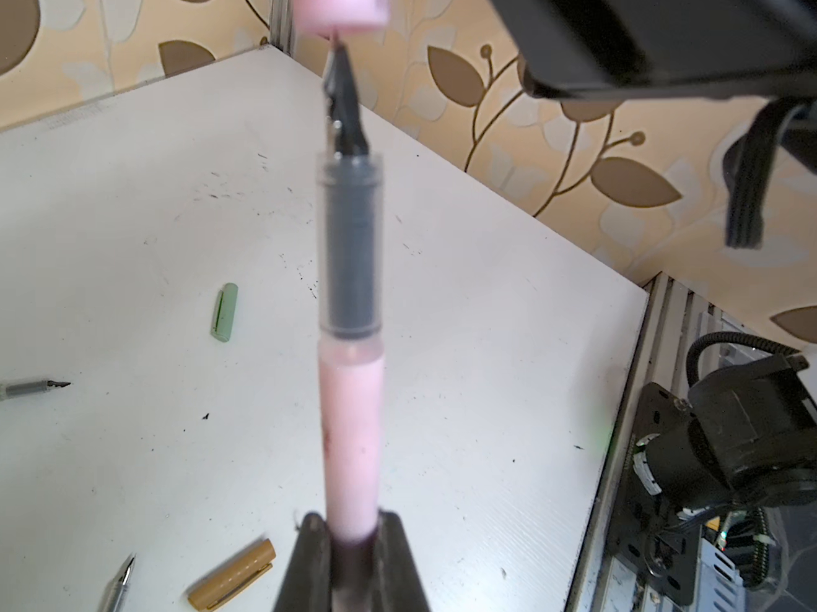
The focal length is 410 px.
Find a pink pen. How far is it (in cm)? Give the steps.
Pixel: (342, 244)
Endpoints: (318, 347), (382, 347)
Span in the image = 382 - 318 = 64 px
Actual span ~ 1.1 cm
Distance = focal length * actual span / span in the image = 410 * 1.1 / 64 = 7.0 cm
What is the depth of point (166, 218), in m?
0.442
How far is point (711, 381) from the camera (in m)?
0.333
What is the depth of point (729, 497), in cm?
33.1
